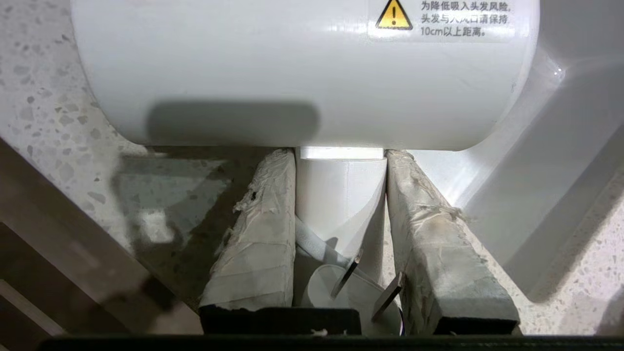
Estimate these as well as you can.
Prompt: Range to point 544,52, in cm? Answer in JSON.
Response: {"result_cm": 33.3}

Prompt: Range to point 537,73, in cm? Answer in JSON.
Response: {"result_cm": 33.6}

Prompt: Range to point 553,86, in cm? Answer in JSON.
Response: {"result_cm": 33.2}

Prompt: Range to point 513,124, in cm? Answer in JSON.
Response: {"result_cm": 32.1}

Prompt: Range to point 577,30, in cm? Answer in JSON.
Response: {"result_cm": 30.7}

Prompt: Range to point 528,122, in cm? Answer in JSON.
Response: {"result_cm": 32.3}

